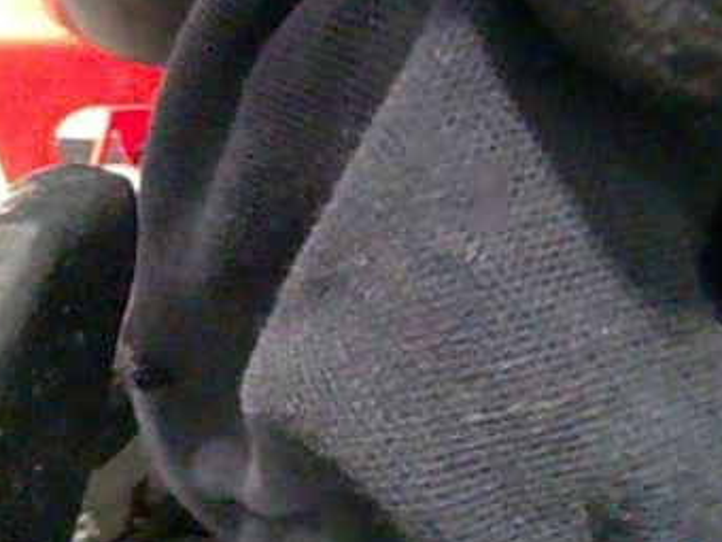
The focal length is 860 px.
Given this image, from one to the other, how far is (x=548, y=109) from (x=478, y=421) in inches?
1.00

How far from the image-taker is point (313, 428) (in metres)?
0.066

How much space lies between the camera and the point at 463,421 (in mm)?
69

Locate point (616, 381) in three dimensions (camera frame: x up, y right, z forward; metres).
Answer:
(-0.009, 0.020, 0.070)

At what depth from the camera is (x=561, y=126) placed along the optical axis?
68 mm

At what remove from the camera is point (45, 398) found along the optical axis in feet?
0.230

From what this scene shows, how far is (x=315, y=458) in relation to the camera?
0.218 feet

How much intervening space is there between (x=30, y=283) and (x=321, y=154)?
27 millimetres

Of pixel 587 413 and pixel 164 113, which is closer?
pixel 587 413

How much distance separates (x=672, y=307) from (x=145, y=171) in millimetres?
58

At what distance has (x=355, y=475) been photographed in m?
0.065

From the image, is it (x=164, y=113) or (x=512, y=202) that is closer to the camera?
(x=512, y=202)

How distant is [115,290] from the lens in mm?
88

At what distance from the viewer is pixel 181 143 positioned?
0.092 metres

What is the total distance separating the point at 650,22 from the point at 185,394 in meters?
0.077

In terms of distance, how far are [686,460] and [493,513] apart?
0.049 ft

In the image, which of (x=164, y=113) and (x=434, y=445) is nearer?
(x=434, y=445)

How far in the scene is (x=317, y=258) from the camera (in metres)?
0.078

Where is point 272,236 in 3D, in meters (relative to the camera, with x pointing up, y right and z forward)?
(0.003, -0.009, 0.085)

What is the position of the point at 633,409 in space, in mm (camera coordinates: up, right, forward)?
(-11, 22, 70)

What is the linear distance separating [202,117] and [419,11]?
1.09 inches
